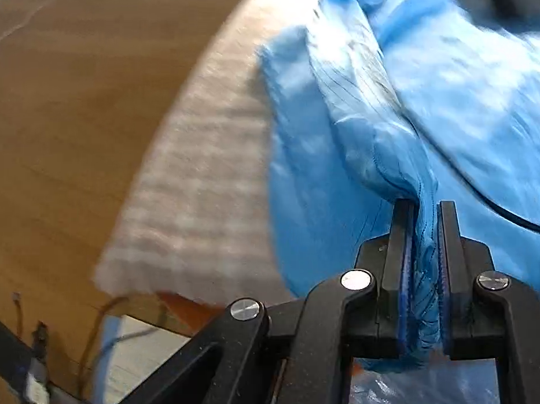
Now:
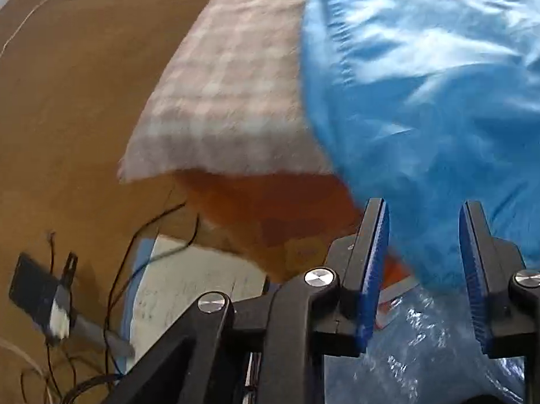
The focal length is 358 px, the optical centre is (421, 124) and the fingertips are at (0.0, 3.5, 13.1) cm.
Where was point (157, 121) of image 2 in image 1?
[134, 247]
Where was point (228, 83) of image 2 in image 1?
[201, 216]
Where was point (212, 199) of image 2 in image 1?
[187, 313]
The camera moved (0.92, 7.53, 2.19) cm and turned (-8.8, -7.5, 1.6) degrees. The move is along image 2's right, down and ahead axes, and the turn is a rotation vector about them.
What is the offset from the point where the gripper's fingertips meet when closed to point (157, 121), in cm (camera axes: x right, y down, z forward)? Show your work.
Same point in image 1: (134, 247)
Lens distortion: too large to triangulate
Depth by eye ≈ 23.4 cm
Right of the camera ≈ -21.5 cm
Down from the camera ≈ -0.2 cm
From the fingertips = (right, down, depth) - fingertips = (-21.5, -0.2, 23.4) - (0.0, 3.5, 13.1) = (-21.5, -3.7, 10.3) cm
Between the fingers? no
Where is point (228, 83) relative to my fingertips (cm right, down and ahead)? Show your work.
Same point in image 1: (201, 216)
Lens distortion: too large to triangulate
Depth by eye ≈ 26.0 cm
Right of the camera ≈ -15.7 cm
Down from the camera ≈ -3.3 cm
From the fingertips = (right, down, depth) - fingertips = (-15.7, -3.3, 26.0) - (0.0, 3.5, 13.1) = (-15.7, -6.8, 12.9) cm
Between the fingers? no
